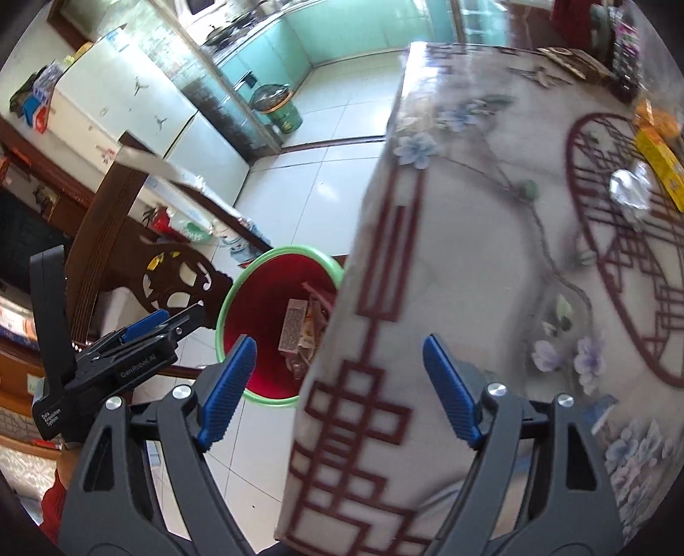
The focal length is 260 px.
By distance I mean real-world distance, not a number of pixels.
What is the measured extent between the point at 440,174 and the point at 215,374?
0.938 ft

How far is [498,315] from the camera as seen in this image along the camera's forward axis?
197 millimetres

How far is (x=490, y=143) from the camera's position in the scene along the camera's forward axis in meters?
0.26

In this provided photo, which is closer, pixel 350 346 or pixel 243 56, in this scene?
pixel 350 346

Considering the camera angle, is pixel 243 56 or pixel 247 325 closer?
pixel 247 325

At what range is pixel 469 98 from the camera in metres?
0.30

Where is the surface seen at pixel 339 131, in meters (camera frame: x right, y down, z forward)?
(-0.010, -0.881, 1.535)

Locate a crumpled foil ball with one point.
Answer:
[629, 188]

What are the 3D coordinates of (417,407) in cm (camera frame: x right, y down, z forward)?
(6.5, 11.8, 19.4)

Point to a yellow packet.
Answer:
[661, 169]

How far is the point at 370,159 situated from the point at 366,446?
53.96 inches

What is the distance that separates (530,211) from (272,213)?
1390 mm

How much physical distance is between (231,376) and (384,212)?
0.765 feet

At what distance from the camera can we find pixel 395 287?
24.3 centimetres

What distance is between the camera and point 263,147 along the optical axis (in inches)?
65.92

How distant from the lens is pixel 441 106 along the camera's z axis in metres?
0.31

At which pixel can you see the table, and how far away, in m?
[483, 240], 0.227 m

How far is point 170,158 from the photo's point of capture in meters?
1.13

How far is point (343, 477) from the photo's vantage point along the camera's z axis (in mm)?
187

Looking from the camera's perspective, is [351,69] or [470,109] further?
[351,69]
